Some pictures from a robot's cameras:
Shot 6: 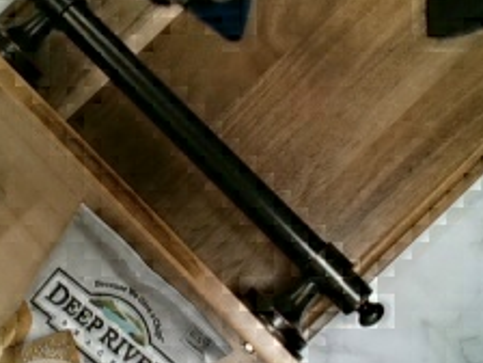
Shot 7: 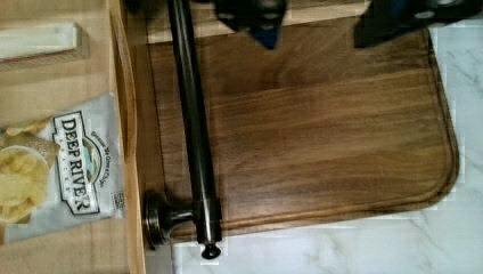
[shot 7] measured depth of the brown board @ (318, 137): 38.1 centimetres.
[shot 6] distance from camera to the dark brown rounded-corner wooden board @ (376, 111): 45.6 centimetres.
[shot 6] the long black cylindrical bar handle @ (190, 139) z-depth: 38.5 centimetres.
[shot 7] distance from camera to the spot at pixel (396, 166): 37.2 centimetres.
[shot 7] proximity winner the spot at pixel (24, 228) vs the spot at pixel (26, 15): The spot at pixel (24, 228).
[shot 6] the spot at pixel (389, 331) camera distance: 45.0 centimetres.
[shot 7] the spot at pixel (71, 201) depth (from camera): 32.4 centimetres.
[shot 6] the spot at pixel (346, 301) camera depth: 37.1 centimetres.
